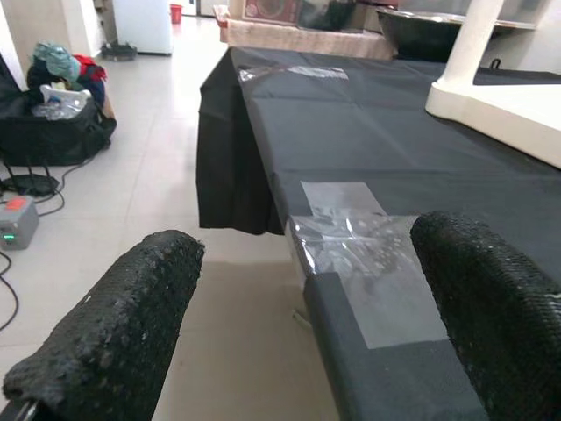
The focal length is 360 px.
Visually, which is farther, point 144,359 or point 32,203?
point 32,203

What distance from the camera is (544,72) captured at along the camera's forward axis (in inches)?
37.82

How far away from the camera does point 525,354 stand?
0.061 meters

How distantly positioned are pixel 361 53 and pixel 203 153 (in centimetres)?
75.2

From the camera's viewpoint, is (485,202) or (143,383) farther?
(485,202)

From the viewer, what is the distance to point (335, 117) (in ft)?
1.418

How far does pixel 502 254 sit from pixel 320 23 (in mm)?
1322

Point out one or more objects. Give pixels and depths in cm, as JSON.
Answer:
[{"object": "cloth", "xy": [351, 246], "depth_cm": 22.7}]

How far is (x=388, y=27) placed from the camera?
41.40 inches

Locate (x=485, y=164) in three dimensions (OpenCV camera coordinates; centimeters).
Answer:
(20.2, -4.9, 36.5)

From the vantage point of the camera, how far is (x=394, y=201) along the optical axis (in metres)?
0.280

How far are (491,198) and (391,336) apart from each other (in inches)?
7.57

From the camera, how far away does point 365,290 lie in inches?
7.72

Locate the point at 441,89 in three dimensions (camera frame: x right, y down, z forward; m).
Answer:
(0.207, -0.165, 0.479)

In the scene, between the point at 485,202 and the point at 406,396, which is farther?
the point at 485,202

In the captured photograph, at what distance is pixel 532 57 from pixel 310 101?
909 mm

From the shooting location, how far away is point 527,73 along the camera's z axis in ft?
3.030

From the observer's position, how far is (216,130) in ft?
2.800
